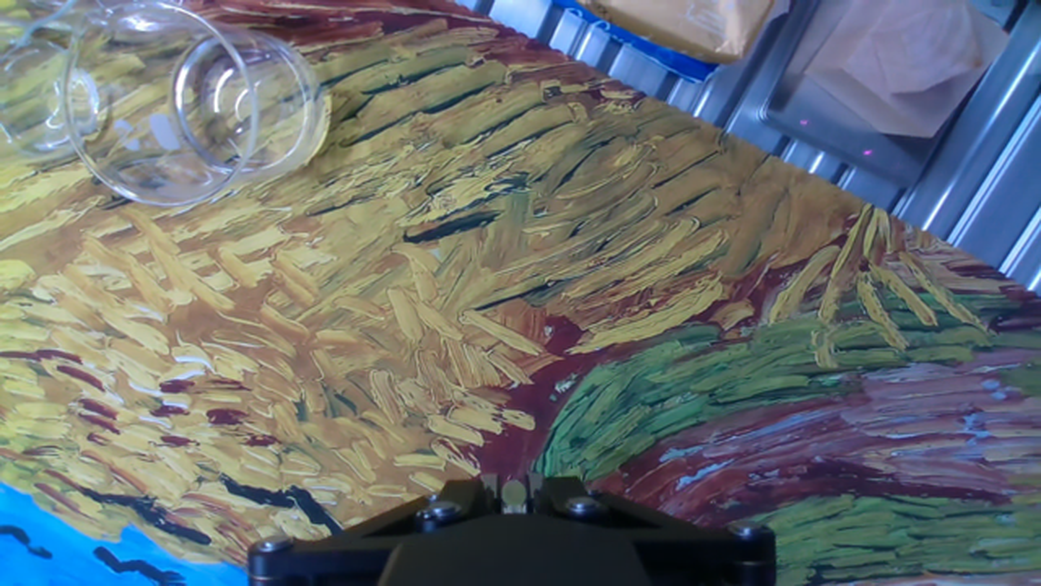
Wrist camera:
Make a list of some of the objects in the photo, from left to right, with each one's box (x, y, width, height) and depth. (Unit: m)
- clear wine glass: [0, 41, 72, 122], 0.460 m
- clear glass cup: [62, 3, 267, 202], 0.445 m
- clear wine glass: [172, 29, 157, 153], 0.435 m

